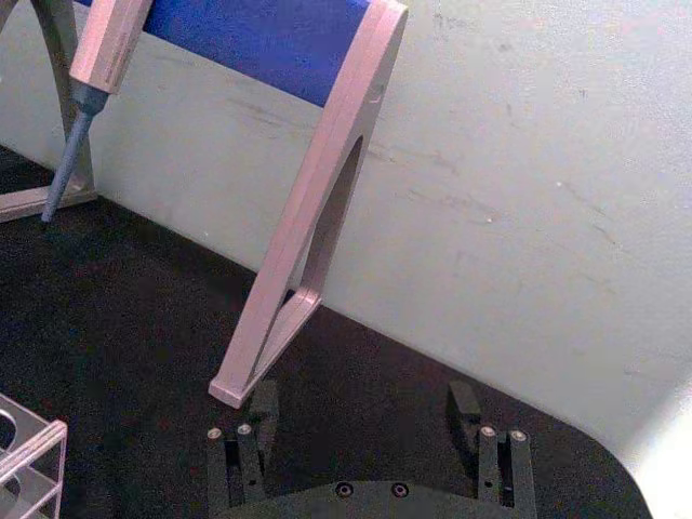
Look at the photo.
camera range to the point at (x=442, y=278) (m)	0.412
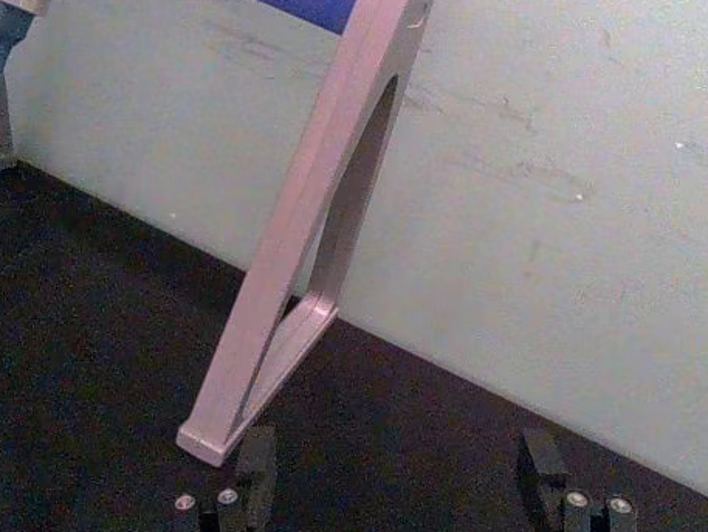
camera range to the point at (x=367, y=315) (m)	0.449
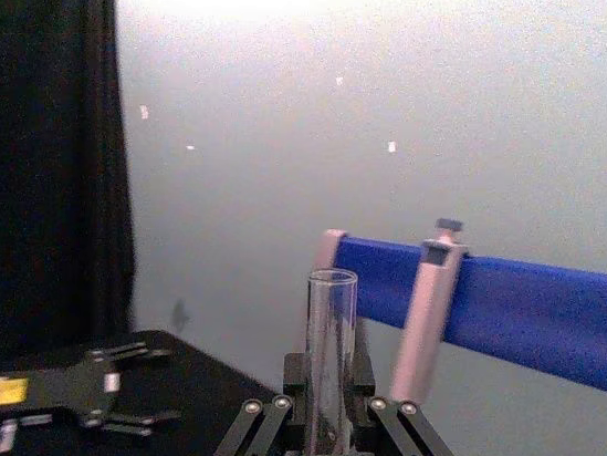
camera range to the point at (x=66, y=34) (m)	0.900
